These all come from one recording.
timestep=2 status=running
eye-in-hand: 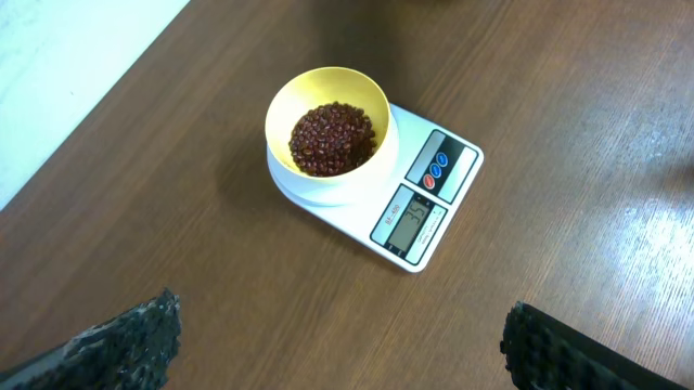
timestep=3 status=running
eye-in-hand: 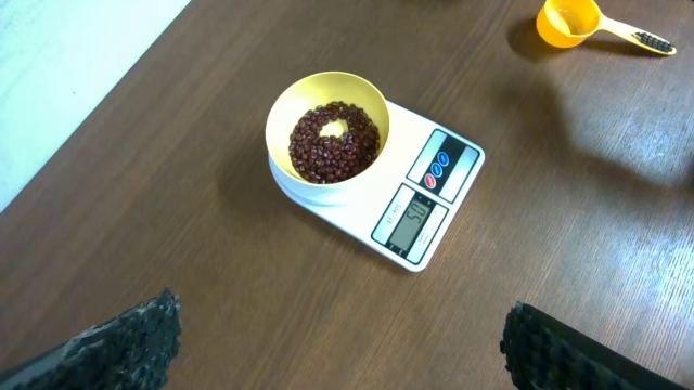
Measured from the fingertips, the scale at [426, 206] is 11.0 inches away.
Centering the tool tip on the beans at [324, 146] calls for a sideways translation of 0.9 inches left.
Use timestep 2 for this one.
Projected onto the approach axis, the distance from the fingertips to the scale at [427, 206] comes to 9.8 inches.
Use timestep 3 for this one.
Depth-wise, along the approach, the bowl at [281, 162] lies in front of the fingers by 9.8 inches.
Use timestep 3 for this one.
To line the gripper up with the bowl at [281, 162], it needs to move 2.5 inches left.
